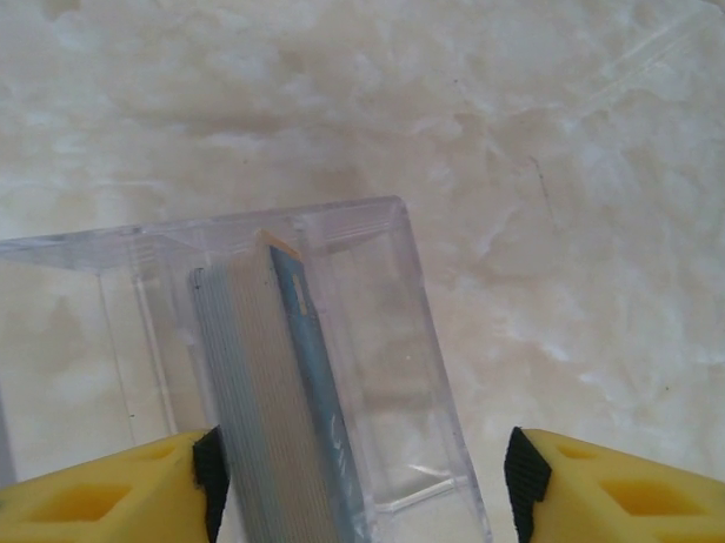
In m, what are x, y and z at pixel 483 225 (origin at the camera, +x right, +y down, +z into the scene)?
(0.051, -0.020, 0.195)

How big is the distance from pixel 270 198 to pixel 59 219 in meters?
0.067

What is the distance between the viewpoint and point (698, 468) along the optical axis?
8.32 inches

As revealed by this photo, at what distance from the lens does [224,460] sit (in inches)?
3.61

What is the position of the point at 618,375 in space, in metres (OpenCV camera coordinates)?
(0.115, 0.047, 0.205)

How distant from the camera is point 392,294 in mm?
177

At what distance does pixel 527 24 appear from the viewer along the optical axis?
22.1cm

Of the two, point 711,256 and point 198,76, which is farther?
point 711,256

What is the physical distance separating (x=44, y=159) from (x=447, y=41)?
6.48 inches

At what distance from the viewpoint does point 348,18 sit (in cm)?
19.1

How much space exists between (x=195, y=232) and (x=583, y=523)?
0.454 feet

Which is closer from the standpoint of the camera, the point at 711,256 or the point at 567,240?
the point at 567,240

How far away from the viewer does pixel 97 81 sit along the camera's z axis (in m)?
0.156

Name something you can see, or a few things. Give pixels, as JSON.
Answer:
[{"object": "credit cards", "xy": [270, 402]}, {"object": "clear box", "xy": [423, 379]}]

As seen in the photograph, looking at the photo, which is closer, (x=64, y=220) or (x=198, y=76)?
(x=64, y=220)

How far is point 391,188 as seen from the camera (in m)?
0.184

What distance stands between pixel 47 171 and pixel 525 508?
0.537ft

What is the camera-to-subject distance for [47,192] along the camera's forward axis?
14.6cm
